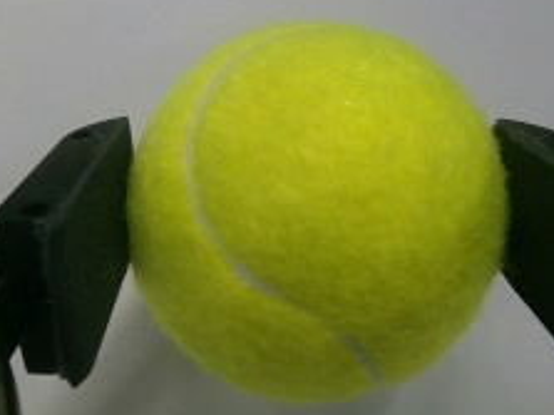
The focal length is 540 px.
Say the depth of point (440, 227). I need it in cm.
8.7
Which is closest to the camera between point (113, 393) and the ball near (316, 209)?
ball near (316, 209)
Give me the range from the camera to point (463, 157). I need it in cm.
9.3
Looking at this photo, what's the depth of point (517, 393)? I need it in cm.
15.0
